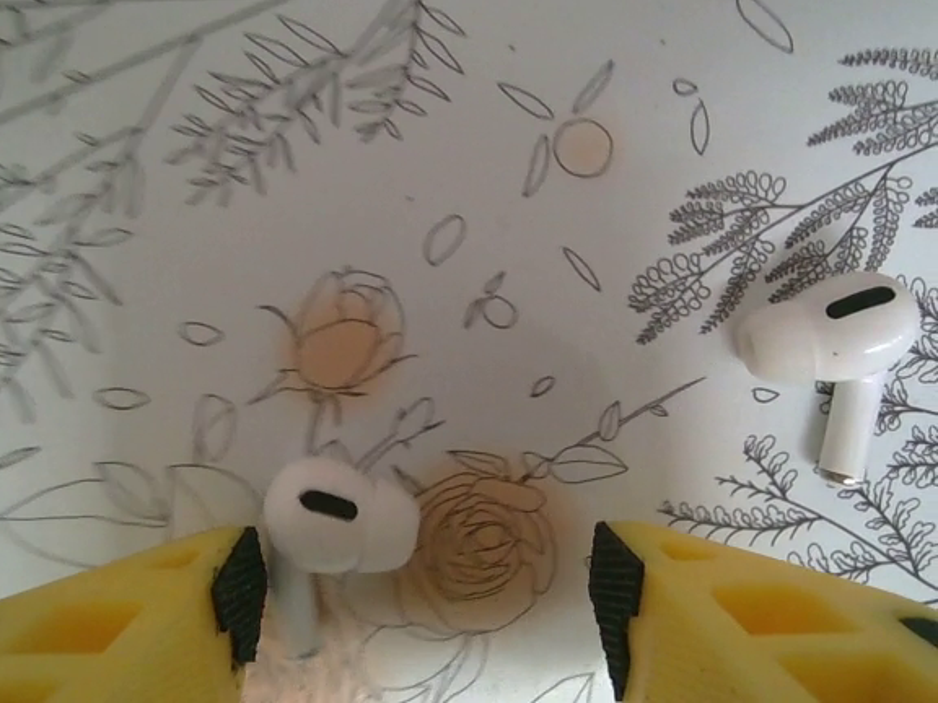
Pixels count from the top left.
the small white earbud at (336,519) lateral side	left
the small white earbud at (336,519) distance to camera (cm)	8.6
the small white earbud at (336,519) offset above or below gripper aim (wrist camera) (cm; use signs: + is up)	1.0
